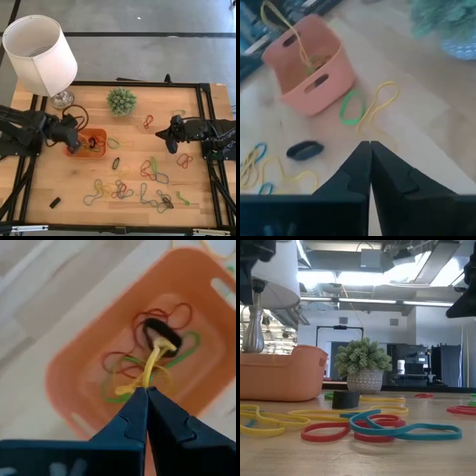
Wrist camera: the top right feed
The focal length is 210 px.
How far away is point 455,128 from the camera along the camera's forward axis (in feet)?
0.851

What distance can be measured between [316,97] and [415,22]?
0.604 feet

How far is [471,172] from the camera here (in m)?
0.226

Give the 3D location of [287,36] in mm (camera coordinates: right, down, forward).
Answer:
(-153, -177, 455)

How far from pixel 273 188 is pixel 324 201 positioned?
343mm

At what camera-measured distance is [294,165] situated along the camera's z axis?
34.2 cm

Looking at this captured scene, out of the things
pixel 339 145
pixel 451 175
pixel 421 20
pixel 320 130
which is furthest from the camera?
pixel 320 130

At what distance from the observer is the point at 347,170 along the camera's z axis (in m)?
0.072

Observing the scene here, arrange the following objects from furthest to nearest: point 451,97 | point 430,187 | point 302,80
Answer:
point 302,80 > point 451,97 > point 430,187

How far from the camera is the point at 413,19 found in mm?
280

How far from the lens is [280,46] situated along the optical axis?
0.463 meters

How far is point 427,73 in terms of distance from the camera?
325 mm

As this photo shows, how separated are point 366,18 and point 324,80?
234mm

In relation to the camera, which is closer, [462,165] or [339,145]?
[462,165]

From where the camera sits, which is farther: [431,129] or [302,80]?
[302,80]

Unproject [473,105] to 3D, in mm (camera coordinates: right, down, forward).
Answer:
(141, -15, 265)

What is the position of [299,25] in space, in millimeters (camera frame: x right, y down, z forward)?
(-126, -198, 451)

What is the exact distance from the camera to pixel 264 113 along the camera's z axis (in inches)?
18.34

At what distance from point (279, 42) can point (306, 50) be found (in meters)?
0.060

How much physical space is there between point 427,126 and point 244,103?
0.464 m

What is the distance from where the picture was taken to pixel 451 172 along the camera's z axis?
0.234m

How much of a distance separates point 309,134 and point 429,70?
0.719 ft

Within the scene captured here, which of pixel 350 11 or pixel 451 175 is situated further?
pixel 350 11
